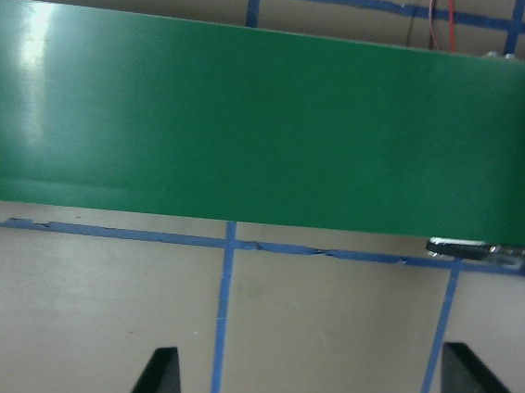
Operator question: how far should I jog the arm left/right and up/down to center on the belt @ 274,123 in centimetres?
Left 1.4 cm and up 10.0 cm.

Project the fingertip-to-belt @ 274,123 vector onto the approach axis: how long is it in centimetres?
18.2 cm.

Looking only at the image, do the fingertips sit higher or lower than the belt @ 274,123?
Lower.

